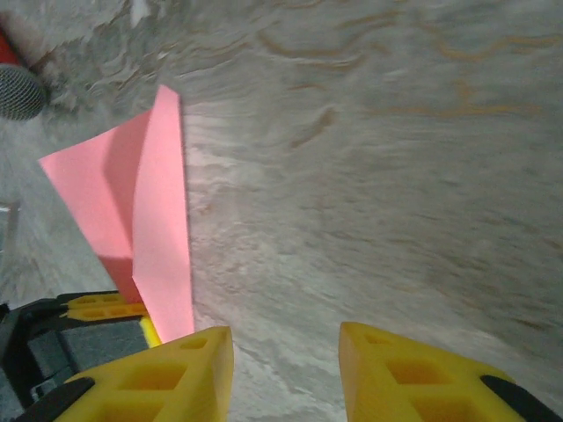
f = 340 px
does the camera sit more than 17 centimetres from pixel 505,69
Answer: No.
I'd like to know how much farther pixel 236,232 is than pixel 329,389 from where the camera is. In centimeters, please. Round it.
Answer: 3 centimetres.
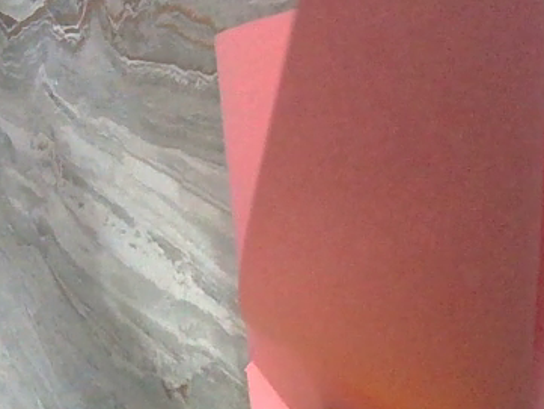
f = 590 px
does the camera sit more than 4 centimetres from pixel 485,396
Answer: Yes.
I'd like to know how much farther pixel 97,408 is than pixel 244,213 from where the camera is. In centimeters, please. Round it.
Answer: 7 centimetres.
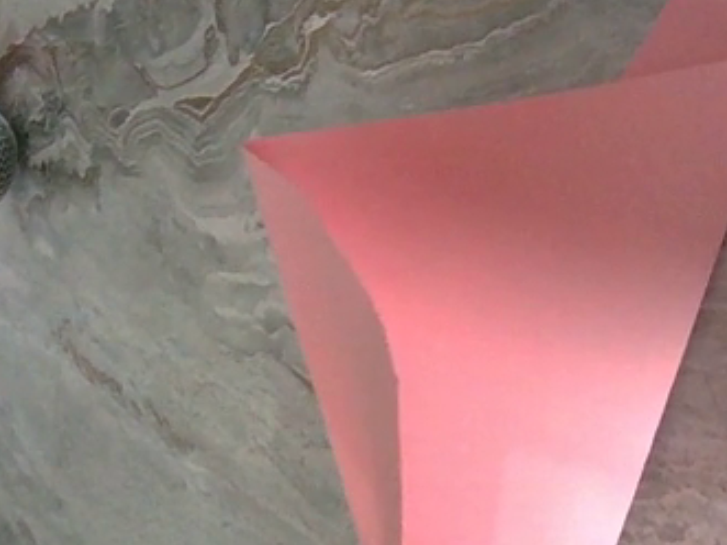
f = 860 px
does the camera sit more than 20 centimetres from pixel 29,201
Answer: Yes.
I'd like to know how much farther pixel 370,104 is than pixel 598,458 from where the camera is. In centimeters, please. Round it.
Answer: 3 centimetres.
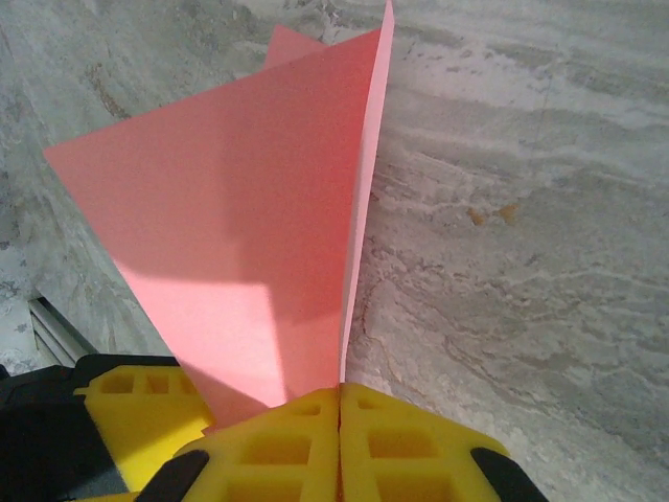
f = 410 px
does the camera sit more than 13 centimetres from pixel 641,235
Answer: No.
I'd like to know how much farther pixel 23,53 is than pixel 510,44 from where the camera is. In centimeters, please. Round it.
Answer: 25 centimetres.
